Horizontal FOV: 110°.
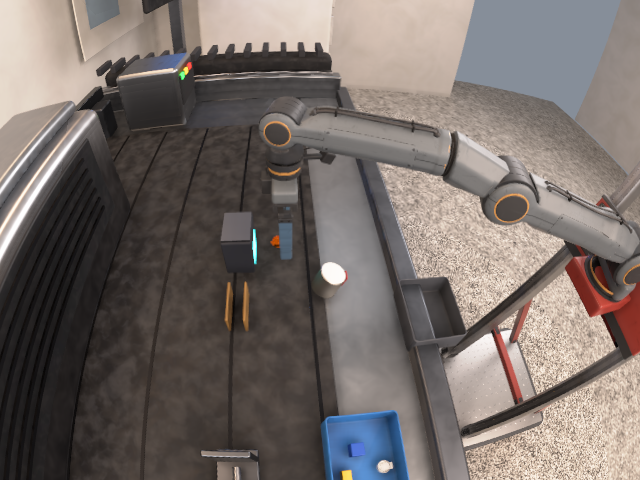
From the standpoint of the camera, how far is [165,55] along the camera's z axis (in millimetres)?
1211

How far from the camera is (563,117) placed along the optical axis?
13.615ft

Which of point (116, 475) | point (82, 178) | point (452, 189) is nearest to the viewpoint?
point (116, 475)

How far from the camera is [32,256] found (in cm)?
44.8

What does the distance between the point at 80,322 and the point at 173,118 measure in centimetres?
94.9

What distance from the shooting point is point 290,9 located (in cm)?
242.7

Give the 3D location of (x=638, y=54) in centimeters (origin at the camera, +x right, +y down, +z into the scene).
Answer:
(445.9, -259.7, 258.9)

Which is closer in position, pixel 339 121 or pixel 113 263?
pixel 339 121

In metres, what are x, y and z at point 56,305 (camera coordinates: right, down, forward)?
(-0.520, 0.129, 0.506)

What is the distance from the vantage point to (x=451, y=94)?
12.837ft

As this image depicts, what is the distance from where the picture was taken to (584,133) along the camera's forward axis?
388.1 centimetres

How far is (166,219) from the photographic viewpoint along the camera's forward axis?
0.908 m

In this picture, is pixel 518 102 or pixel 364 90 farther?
pixel 518 102

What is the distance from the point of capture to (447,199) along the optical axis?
7.883 feet

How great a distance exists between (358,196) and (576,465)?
182.3 centimetres

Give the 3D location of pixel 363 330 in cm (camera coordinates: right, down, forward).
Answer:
(9.9, 20.5, 73.4)

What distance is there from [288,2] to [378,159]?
2.697 m

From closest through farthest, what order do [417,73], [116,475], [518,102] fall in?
[116,475] → [417,73] → [518,102]

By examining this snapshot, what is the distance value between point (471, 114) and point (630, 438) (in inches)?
143.51

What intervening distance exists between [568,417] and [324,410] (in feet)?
5.454

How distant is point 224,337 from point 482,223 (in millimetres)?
2134

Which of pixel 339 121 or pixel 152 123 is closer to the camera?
pixel 339 121

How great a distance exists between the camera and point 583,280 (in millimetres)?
645
